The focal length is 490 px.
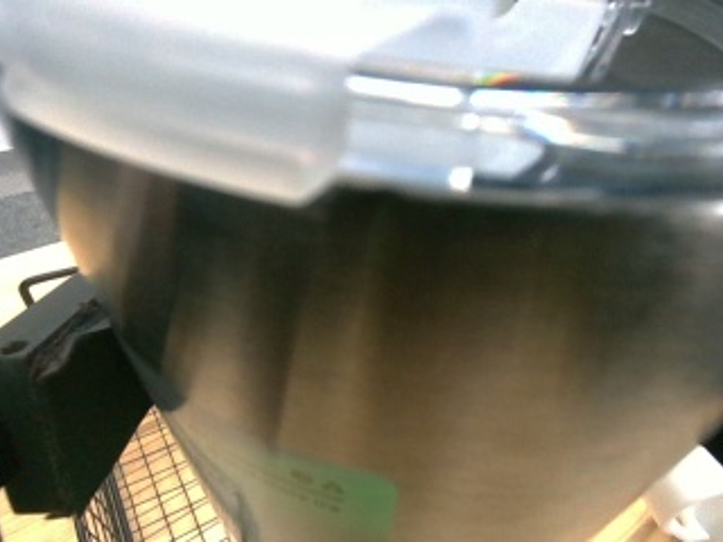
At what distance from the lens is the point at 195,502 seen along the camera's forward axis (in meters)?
0.265

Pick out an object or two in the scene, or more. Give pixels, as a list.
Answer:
- clear lid (364, 77)

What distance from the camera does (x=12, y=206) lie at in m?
1.482

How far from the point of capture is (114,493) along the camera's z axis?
0.266 meters

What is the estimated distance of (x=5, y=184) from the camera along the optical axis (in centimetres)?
155.9

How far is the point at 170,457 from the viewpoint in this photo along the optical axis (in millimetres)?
284

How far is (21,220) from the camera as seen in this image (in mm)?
1442

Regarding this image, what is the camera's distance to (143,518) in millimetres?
260
